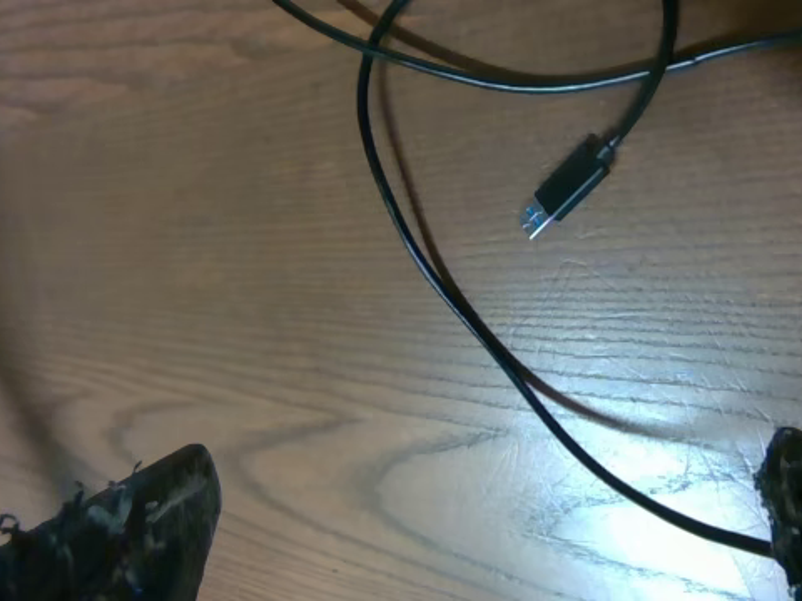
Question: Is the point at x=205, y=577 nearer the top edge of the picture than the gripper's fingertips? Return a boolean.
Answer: false

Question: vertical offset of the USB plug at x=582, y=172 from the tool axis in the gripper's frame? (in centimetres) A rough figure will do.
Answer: 3 up

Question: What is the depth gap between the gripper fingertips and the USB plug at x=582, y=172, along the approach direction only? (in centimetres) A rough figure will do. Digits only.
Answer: 13

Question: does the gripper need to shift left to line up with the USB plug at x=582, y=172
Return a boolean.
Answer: false

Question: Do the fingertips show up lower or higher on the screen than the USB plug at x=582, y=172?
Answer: lower

